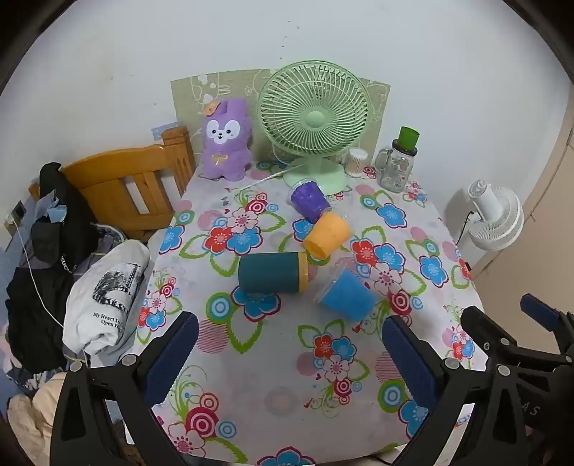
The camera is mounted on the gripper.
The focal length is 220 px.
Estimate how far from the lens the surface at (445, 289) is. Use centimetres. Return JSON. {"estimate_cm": 38.4}
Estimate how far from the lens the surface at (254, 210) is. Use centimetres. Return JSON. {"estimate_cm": 50.3}
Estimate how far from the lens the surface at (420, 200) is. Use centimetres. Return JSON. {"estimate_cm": 56.6}
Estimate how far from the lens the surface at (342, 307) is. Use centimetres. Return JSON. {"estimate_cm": 32.1}
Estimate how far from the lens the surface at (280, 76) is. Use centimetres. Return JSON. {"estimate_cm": 30.0}
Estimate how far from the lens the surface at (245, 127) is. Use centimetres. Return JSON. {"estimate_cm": 49.7}
